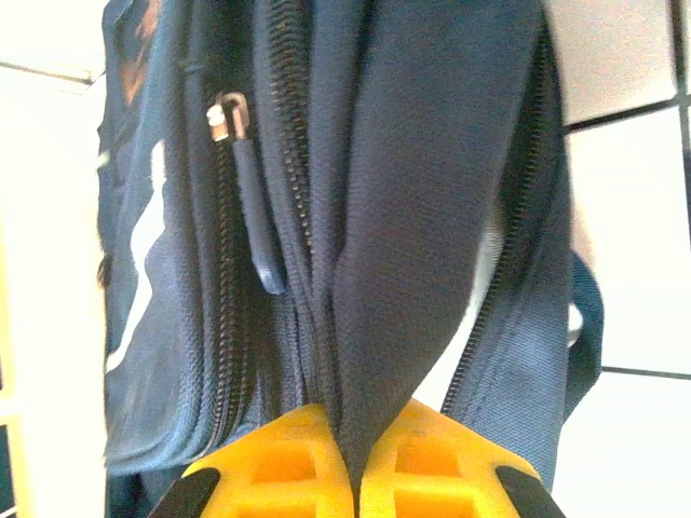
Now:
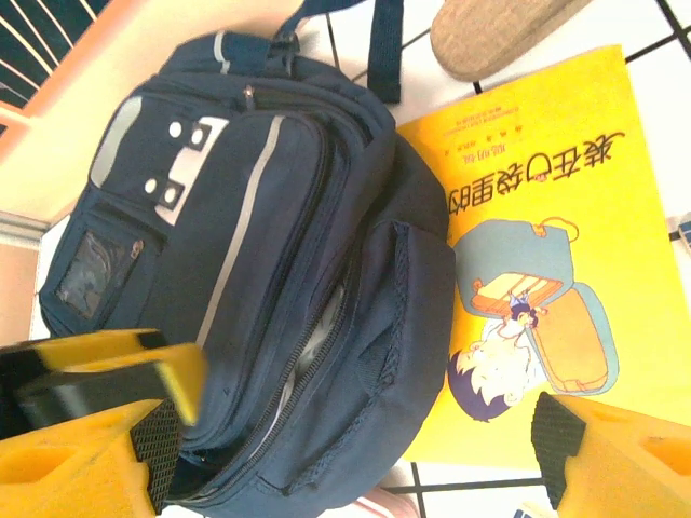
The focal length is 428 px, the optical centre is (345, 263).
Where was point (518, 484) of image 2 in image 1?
out of view
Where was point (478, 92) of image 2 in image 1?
out of view
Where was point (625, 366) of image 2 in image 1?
out of view
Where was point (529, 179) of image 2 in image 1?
out of view
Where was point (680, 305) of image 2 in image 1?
out of view
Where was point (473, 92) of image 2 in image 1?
out of view
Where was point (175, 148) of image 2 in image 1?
out of view
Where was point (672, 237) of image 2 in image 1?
out of view
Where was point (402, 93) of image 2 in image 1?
out of view
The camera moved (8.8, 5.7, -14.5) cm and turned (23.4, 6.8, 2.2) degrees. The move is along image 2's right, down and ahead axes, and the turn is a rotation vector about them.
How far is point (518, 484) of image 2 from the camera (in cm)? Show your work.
Match in image 1: out of view, so can't triangulate
Depth by eye ≈ 21.7 cm
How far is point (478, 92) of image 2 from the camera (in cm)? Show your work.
Match in image 1: out of view, so can't triangulate
Depth by eye ≈ 27.7 cm
